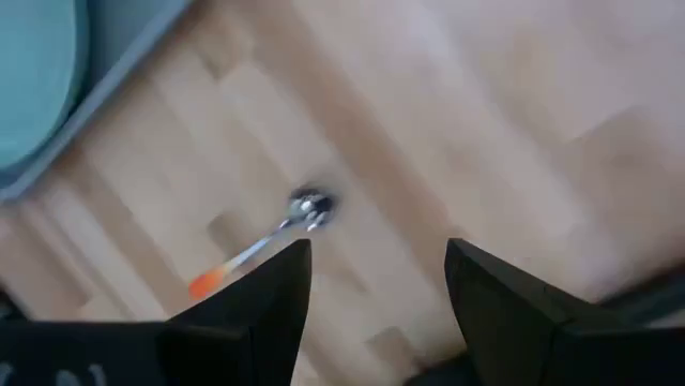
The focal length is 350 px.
side offset from the jaws to the spoon at <311, 206> (centimeters; positive means right): -4
forward reach from fingertips to the spoon at <311, 206> (centimeters): 15
